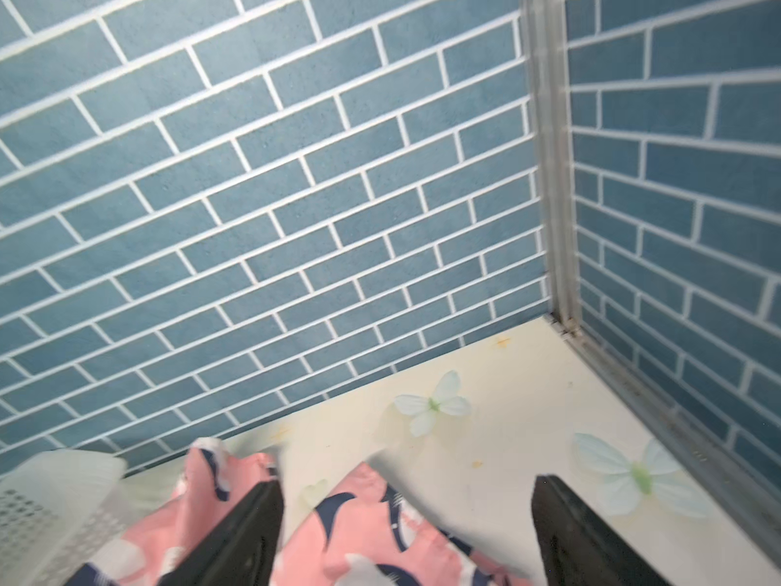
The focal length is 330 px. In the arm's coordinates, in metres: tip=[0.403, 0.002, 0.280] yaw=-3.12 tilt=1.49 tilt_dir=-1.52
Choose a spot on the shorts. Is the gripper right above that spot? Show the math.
Shorts: at (356, 533)
Spot straight below the gripper: below the picture
Error right in the picture ≈ -0.128 m
Error up in the picture ≈ 0.116 m
Picture right, in the arm's axes = (cos(yaw), sin(yaw)) = (cos(-3.12), sin(-3.12)) = (-1.000, -0.022)
Picture up, in the arm's axes = (-sin(yaw), cos(yaw)) = (0.022, -1.000)
Move = error right × picture right + error up × picture up = -0.128 × (-1.000, -0.022) + 0.116 × (0.022, -1.000) = (0.131, -0.113) m
New position = tip + move = (0.403, 0.002) + (0.131, -0.113) = (0.534, -0.111) m
Length of the move = √(0.131² + (-0.113)²) = 0.173 m
Lined up (within 0.02 m)? 0.173 ≥ 0.02, so no
